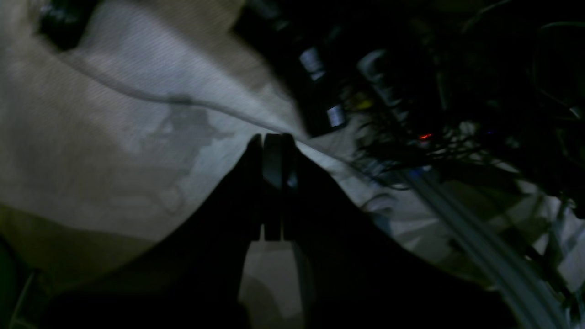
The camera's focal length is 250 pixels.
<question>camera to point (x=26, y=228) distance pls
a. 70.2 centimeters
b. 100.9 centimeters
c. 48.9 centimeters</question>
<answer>a</answer>
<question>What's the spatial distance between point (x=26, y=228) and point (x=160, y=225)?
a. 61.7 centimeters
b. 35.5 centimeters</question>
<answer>b</answer>
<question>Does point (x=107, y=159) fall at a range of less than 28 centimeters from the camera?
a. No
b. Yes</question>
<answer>a</answer>
